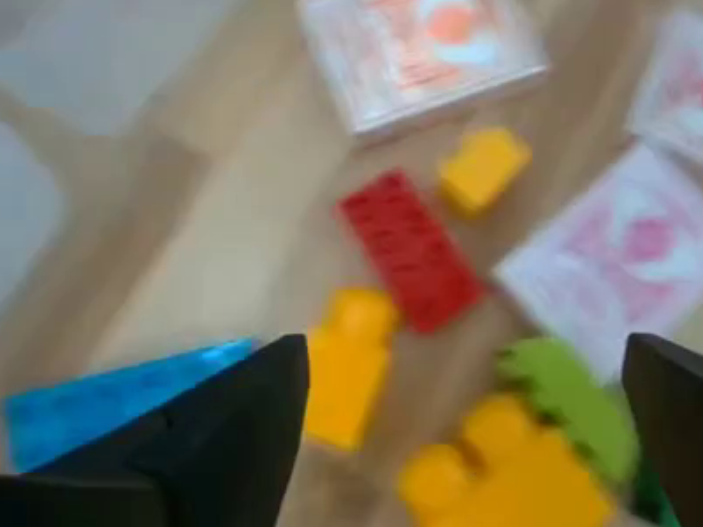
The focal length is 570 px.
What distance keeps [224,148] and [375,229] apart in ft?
0.263

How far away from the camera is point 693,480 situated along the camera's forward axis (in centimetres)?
7.9

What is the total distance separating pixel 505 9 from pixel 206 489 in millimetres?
238

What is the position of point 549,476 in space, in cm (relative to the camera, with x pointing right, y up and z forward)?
(7.2, -7.7, 19.9)

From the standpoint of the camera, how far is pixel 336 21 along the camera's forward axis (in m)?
0.244

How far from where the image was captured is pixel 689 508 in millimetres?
80

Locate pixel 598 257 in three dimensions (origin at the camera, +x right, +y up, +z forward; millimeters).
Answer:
(102, 2, 224)

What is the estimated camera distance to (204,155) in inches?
10.12

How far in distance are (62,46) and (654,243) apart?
271 mm

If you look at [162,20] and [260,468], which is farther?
[162,20]

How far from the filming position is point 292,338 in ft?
0.340

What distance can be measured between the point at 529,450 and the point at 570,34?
0.192m

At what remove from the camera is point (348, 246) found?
248 millimetres

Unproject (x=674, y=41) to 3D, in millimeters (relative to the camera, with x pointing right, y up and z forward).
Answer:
(145, 100, 238)

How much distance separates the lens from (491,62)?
0.239 metres

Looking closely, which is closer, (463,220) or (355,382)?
(355,382)

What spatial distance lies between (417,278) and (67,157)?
6.26 inches

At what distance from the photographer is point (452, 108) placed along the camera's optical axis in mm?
245

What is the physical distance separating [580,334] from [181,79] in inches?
8.04

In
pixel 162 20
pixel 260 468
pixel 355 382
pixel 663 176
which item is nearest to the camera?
pixel 260 468

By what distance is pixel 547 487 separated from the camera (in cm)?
19.8

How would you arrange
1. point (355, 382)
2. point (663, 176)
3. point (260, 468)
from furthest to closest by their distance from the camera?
point (663, 176) → point (355, 382) → point (260, 468)

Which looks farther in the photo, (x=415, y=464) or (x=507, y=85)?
(x=507, y=85)
